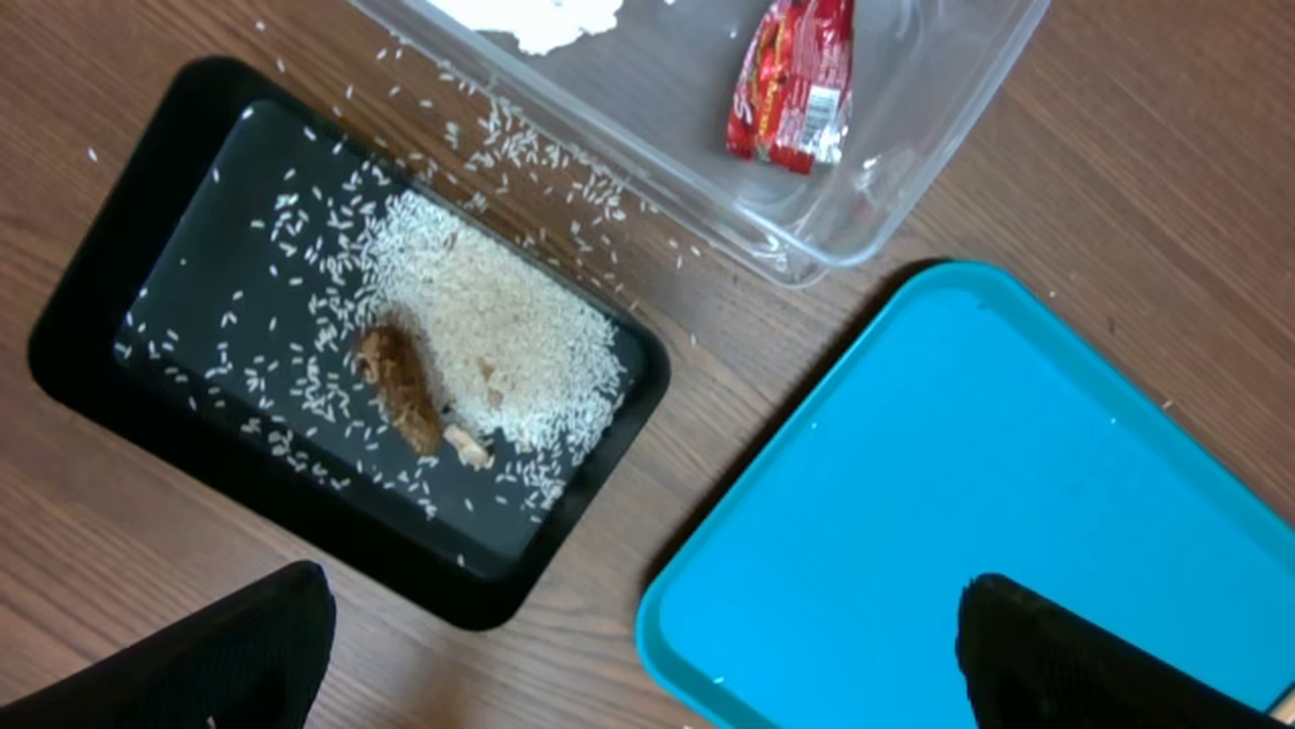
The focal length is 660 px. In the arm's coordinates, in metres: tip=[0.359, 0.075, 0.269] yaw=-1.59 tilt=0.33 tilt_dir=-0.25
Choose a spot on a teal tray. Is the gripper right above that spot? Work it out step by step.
Teal tray: at (974, 456)
Where the gripper would land: (611, 363)
Gap right in the picture ≈ 0.212 m
Gap up in the picture ≈ -0.056 m
Picture right, in the arm's axes = (cos(yaw), sin(yaw)) = (cos(-1.59), sin(-1.59)) = (-0.019, -1.000)
Picture up, in the arm's axes = (-sin(yaw), cos(yaw)) = (1.000, -0.019)
Move = gap right * picture right + gap up * picture up = 0.212 * (-0.019, -1.000) + (-0.056) * (1.000, -0.019) = (-0.060, -0.211) m
Goal = tip + move = (0.359, 0.075) + (-0.060, -0.211) = (0.299, -0.136) m
Length of the move = sqrt((-0.060)^2 + (-0.211)^2) = 0.219 m
Lined up (within 0.02 m)? 0.219 >= 0.02, so no
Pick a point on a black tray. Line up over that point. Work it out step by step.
Black tray: at (173, 252)
Where the gripper would land: (611, 363)
Gap right in the picture ≈ -0.229 m
Gap up in the picture ≈ 0.060 m
Picture right, in the arm's axes = (cos(yaw), sin(yaw)) = (cos(-1.59), sin(-1.59)) = (-0.019, -1.000)
Picture up, in the arm's axes = (-sin(yaw), cos(yaw)) = (1.000, -0.019)
Move = gap right * picture right + gap up * picture up = -0.229 * (-0.019, -1.000) + 0.060 * (1.000, -0.019) = (0.064, 0.228) m
Goal = tip + move = (0.359, 0.075) + (0.064, 0.228) = (0.423, 0.303) m
Length of the move = sqrt(0.064^2 + 0.228^2) = 0.237 m
Lined up already (within 0.02 m)? 0.237 >= 0.02, so no
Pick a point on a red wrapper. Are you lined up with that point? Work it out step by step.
Red wrapper: at (794, 82)
Where the gripper would land: (611, 363)
Gap right in the picture ≈ 0.088 m
Gap up in the picture ≈ 0.143 m
Picture right, in the arm's axes = (cos(yaw), sin(yaw)) = (cos(-1.59), sin(-1.59)) = (-0.019, -1.000)
Picture up, in the arm's axes = (-sin(yaw), cos(yaw)) = (1.000, -0.019)
Move = gap right * picture right + gap up * picture up = 0.088 * (-0.019, -1.000) + 0.143 * (1.000, -0.019) = (0.141, -0.091) m
Goal = tip + move = (0.359, 0.075) + (0.141, -0.091) = (0.500, -0.016) m
Length of the move = sqrt(0.141^2 + (-0.091)^2) = 0.168 m
Lined up (within 0.02 m)? 0.168 >= 0.02, so no
